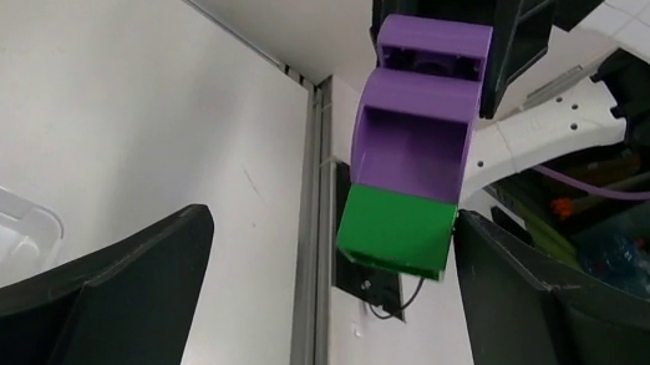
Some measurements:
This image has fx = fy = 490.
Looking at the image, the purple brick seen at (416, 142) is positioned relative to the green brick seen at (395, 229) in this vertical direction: up.
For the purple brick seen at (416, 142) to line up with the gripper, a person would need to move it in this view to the left.
